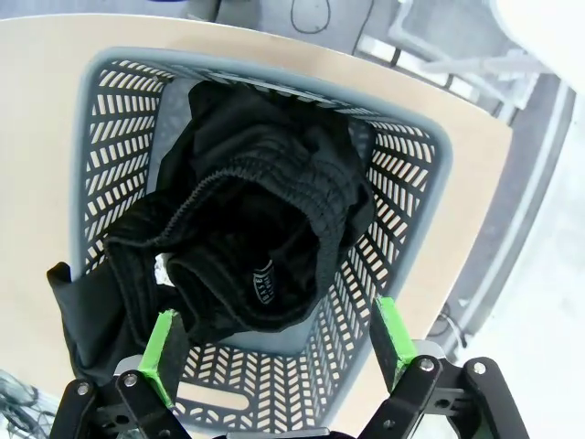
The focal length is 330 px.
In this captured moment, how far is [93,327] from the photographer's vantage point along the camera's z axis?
0.224m

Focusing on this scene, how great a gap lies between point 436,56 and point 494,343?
1385 mm

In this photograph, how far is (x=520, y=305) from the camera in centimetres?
131.0

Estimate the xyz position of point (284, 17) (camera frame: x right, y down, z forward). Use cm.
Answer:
(-3.1, -72.7, 100.5)

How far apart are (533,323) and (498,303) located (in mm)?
230

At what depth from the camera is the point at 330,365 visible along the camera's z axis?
285 millimetres

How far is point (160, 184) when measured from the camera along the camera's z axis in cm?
26.2

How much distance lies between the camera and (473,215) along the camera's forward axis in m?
0.332

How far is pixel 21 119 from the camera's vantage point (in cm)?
26.7

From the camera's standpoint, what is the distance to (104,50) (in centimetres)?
14.7

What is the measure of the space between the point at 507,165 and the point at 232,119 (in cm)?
139.0

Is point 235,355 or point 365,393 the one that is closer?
point 235,355

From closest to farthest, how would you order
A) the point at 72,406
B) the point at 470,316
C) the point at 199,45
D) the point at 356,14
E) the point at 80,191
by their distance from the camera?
1. the point at 72,406
2. the point at 80,191
3. the point at 199,45
4. the point at 356,14
5. the point at 470,316

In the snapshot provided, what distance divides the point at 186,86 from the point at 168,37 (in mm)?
52

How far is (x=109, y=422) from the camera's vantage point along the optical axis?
84mm

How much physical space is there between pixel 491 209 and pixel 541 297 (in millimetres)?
483

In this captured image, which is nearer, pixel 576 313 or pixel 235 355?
pixel 235 355

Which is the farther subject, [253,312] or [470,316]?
[470,316]

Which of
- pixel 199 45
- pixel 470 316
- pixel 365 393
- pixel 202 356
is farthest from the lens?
pixel 470 316

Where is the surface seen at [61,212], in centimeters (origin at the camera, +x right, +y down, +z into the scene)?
(-26.0, -1.6, 31.1)

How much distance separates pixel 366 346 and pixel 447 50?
1.153 m

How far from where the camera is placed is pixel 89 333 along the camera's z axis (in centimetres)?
22.0

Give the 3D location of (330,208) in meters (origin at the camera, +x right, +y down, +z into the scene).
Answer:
(0.021, -0.011, 0.188)
